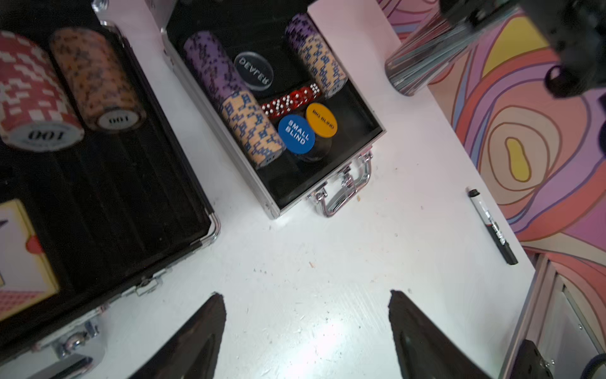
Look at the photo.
**From the wrist camera view, how far is the striped cup from the fingertips?**
About 40.9cm

**From the wrist camera view, how far is the smaller silver case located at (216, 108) from the fingertips?**
About 19.2cm

